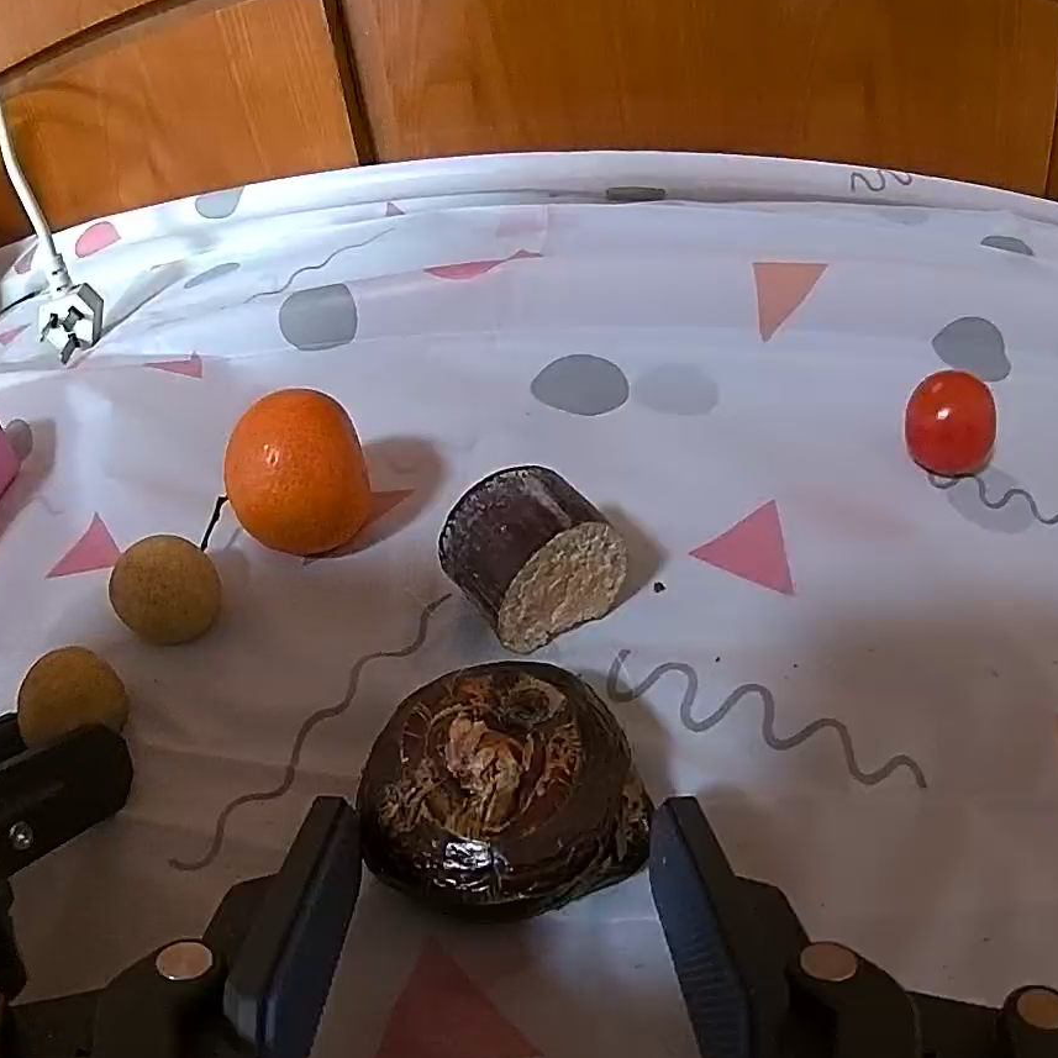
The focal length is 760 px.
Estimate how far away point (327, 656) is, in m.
0.17
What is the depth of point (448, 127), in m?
0.35
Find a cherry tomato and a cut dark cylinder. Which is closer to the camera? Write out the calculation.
Cherry tomato: at (948, 416), depth ≈ 17.8 cm
Cut dark cylinder: at (522, 545), depth ≈ 14.7 cm
Depths: 14.7 < 17.8
Closer: cut dark cylinder
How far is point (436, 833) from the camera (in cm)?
11.3
